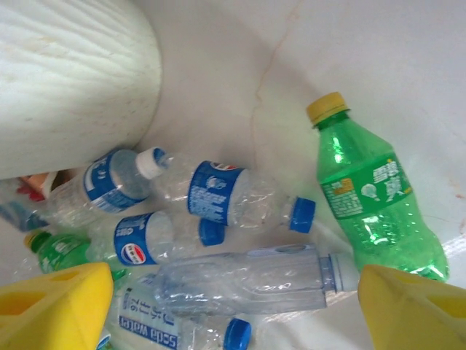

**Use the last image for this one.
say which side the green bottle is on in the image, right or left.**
right

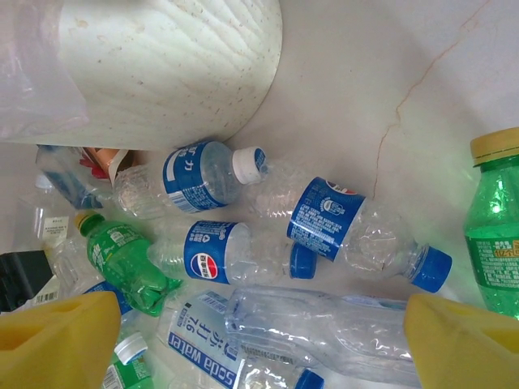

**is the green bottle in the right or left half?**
left

